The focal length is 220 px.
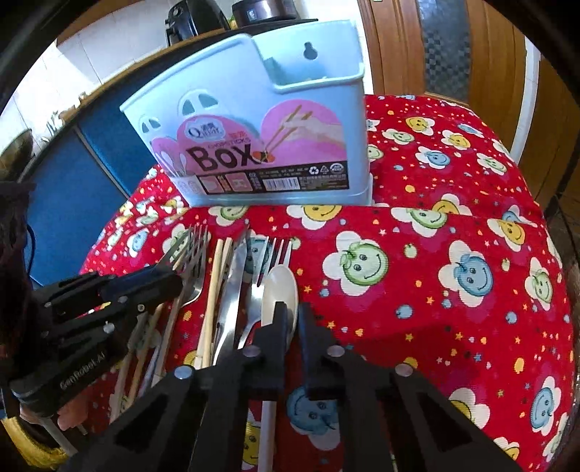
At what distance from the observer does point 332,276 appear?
0.132m

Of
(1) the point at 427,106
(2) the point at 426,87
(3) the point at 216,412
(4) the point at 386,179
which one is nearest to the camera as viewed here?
(3) the point at 216,412

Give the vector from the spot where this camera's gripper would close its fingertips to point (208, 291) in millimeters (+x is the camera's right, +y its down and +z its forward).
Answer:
(-55, -11, 8)

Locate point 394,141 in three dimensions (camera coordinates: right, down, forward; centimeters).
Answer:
(11.6, -12.3, 20.7)

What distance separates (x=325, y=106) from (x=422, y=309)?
0.122m

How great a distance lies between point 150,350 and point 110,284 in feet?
0.195

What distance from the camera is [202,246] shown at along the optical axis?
168 mm

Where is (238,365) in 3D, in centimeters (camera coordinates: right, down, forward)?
(-1.8, 3.9, 6.9)

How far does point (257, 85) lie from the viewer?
0.092m

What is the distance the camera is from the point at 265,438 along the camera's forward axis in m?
0.084

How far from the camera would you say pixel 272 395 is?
0.214 feet

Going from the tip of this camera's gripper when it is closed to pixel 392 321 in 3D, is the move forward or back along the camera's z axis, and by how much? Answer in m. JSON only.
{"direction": "back", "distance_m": 0.022}

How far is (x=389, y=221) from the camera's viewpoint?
13.3 centimetres

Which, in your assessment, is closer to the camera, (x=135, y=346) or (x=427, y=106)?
(x=135, y=346)

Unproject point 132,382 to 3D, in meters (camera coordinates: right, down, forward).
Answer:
(-0.126, 0.104, 0.120)

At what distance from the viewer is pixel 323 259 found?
5.44 inches

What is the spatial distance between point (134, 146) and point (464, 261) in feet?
2.333

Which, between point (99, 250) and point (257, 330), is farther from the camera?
point (99, 250)

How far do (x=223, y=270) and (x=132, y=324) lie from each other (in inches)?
2.84

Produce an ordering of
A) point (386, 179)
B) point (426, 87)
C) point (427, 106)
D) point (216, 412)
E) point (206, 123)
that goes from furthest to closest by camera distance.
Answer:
point (426, 87), point (427, 106), point (386, 179), point (206, 123), point (216, 412)

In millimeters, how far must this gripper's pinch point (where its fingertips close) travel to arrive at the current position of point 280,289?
16

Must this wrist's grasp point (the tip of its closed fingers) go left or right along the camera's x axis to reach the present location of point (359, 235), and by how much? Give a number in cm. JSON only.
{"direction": "right", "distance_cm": 4.2}

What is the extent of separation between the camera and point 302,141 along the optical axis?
0.121m

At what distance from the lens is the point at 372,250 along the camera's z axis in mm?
129

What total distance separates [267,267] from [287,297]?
30 millimetres

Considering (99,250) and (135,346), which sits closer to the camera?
(135,346)

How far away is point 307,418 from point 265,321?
6.0cm
